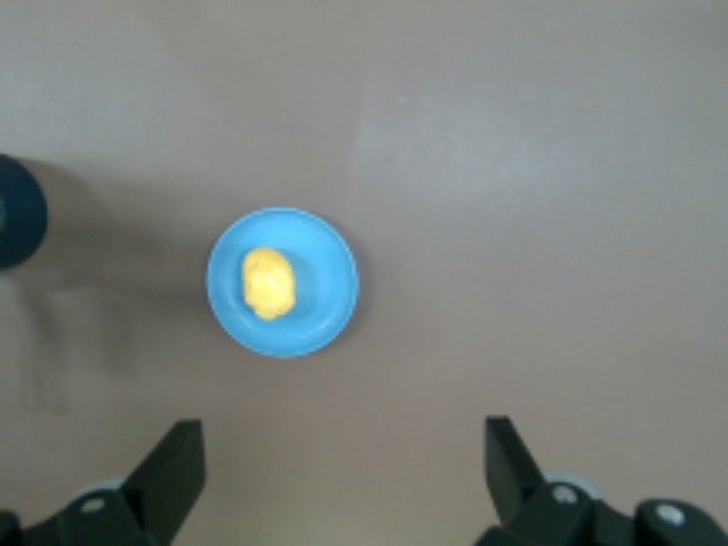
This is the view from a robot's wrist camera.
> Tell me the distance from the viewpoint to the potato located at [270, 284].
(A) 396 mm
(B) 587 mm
B
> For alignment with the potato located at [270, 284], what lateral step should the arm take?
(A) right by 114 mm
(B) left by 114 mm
B
